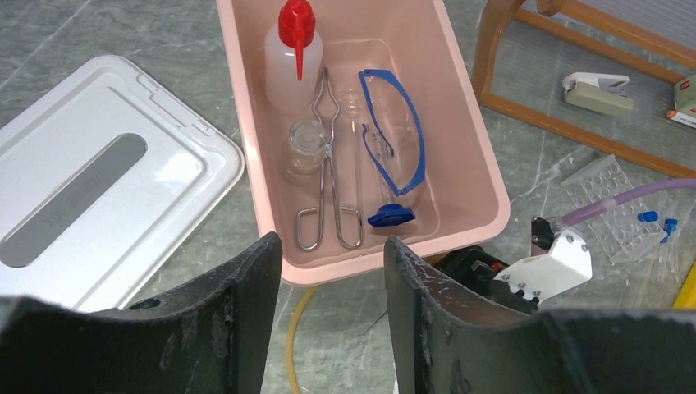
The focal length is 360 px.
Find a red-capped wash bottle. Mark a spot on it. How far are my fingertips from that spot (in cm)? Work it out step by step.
Where the fingertips would meet: pixel (332, 241), depth ≈ 14.9 cm
Red-capped wash bottle: pixel (288, 57), depth ≈ 34.1 cm
Ahead = object depth - fingertip depth = 34.1 - 14.9 = 19.2 cm
Right of the fingertips ≈ -5.0 cm
Down from the fingertips ≈ -15.4 cm
Total distance = √(ahead² + right² + down²) = √(19.2² + (-5.0)² + (-15.4)²) = 25.1 cm
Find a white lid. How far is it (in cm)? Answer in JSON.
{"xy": [99, 180], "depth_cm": 37.1}
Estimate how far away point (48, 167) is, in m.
0.364
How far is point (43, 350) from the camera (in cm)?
3.6
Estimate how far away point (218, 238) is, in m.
0.392
